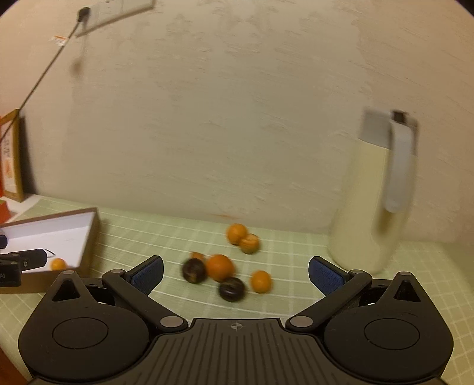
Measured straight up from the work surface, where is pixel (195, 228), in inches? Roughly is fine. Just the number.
0

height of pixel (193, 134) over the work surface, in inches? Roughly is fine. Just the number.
7

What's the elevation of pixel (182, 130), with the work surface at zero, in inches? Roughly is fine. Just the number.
7

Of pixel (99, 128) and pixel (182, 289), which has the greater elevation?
pixel (99, 128)

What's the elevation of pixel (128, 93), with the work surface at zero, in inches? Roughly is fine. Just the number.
11

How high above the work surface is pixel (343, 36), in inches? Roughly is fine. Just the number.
16

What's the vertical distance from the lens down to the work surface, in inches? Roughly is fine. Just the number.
10

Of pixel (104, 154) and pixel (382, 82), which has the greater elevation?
pixel (382, 82)

